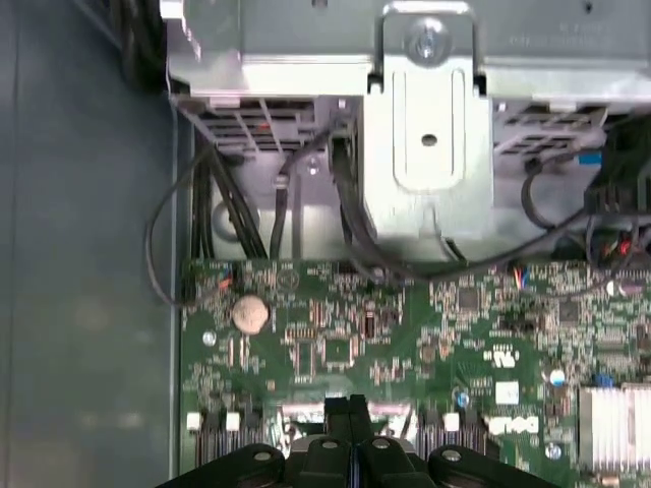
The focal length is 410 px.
The metal drive cage at [427, 133] to point [288, 16], how far?
Options: 147 mm | 68 mm
=> 68 mm
From where this photo was taken, how far away is the metal drive cage at [427, 133]?
Options: 259 mm | 794 mm | 454 mm | 148 mm
=> 148 mm
From where this photo was taken, how far away is point [433, 334]?
Options: 26 mm | 228 mm | 111 mm | 54 mm
=> 228 mm
Could you figure out which of point [546, 376] and point [288, 16] is farther away?
Options: point [288, 16] | point [546, 376]
=> point [546, 376]
Of point [180, 78] and point [553, 409], which is a longer way from the camera?
Options: point [553, 409] | point [180, 78]
=> point [553, 409]
If you measured straight from point [180, 78] to point [553, 409] with a ruler, what would you get?
Options: 426 mm | 252 mm | 149 mm | 721 mm
=> 252 mm
